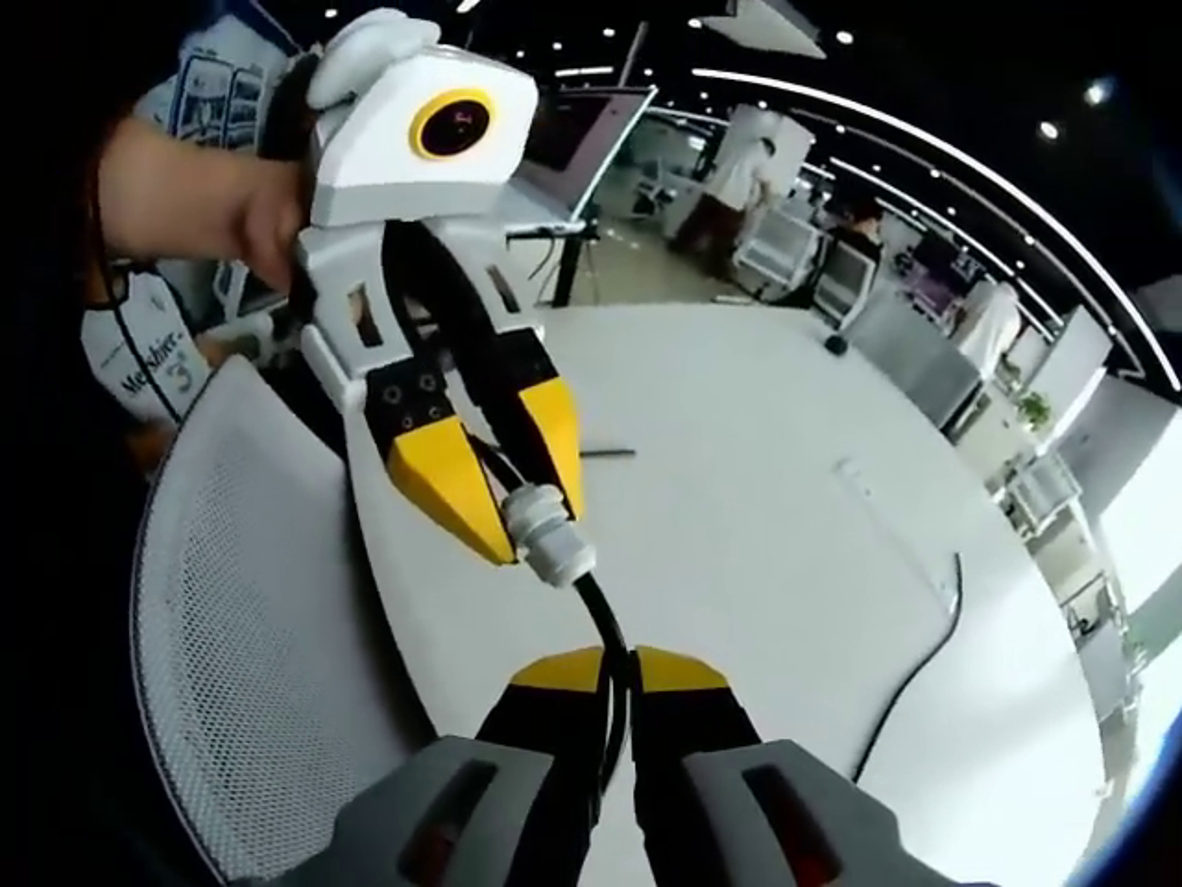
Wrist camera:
required jaw opening for the gland at column 549, row 529: 1.9 cm
approx. length of the gland at column 549, row 529: 3.2 cm
